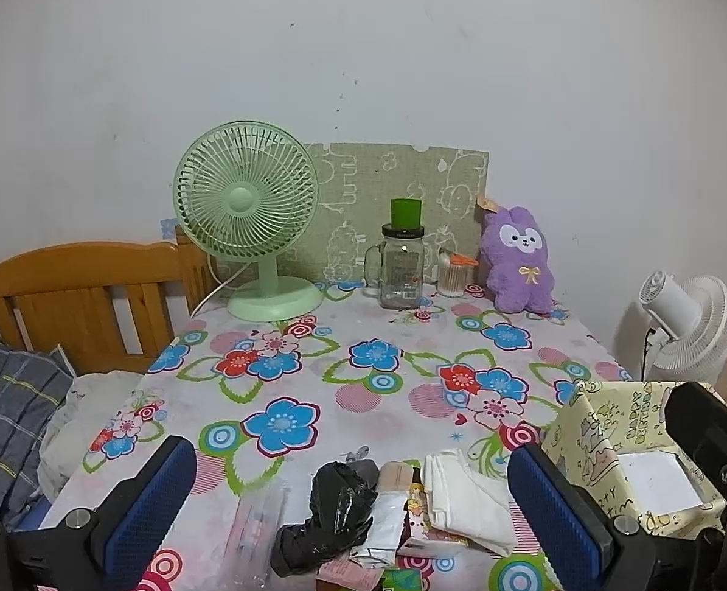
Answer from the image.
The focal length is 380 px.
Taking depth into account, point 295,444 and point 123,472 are 19 cm apart.
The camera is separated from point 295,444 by 35 cm.
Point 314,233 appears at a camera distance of 76 cm.
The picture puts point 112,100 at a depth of 61 cm.
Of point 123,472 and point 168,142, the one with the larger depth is point 168,142.
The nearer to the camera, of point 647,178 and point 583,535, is point 583,535.
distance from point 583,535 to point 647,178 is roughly 98 cm
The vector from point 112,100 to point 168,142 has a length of 20 cm.
